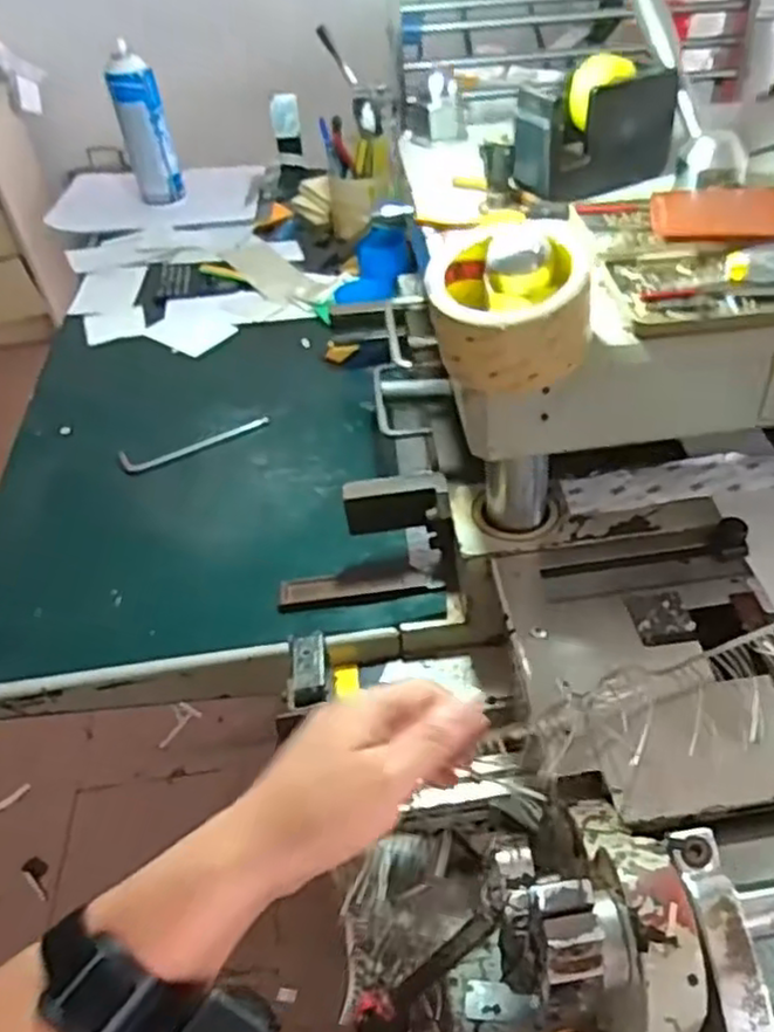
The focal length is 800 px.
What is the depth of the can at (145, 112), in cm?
111.2
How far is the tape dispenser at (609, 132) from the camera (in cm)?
63.3
